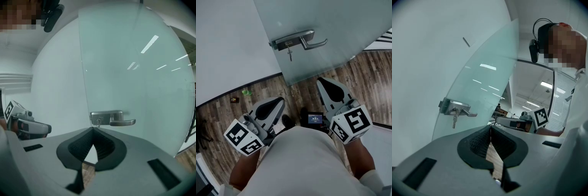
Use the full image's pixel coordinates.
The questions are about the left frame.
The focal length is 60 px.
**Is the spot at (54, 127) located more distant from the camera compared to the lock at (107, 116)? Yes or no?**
yes

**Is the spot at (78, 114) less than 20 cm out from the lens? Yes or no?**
no

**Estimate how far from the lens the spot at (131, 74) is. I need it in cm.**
Estimated at 26.1 cm.

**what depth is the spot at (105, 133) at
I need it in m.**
Maybe 0.077 m.

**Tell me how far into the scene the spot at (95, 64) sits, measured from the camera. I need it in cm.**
I'd estimate 29.8 cm.

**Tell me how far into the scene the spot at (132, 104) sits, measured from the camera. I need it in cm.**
It's 27.2 cm away.

